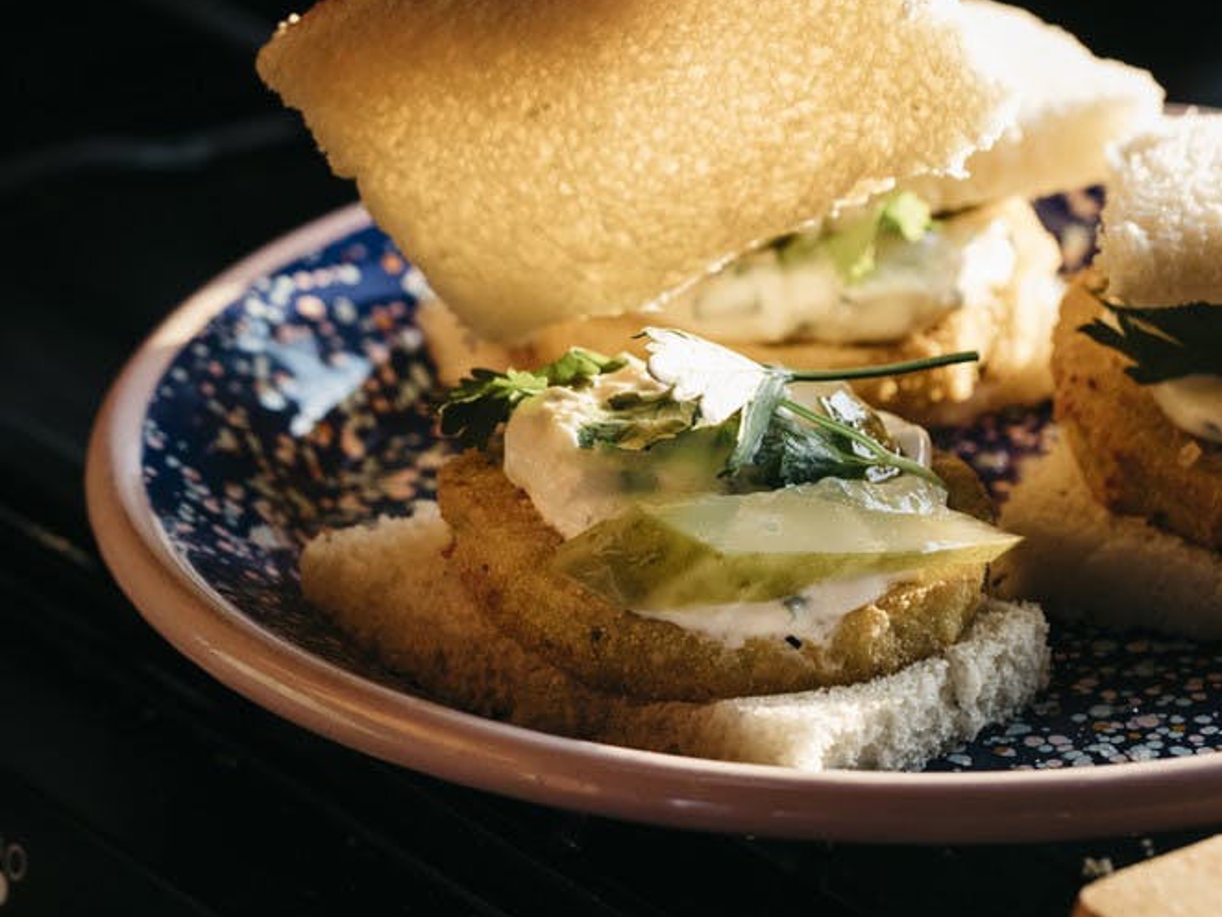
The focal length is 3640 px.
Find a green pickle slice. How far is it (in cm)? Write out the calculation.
Position in the image: (775, 544)
Edge pixels: (555, 561), (1008, 533)
Apparent size = sqrt((1008 - 555)^2 + (561 - 533)^2) = 454 px
Real size: about 5.6 cm
Depth = focal length * real size / apparent size = 3640 * 5.6 / 454 = 44.9 cm
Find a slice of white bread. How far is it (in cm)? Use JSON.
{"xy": [640, 65], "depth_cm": 50.1}
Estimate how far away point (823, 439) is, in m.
0.467
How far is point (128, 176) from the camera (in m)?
0.651
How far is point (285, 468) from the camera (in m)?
0.540
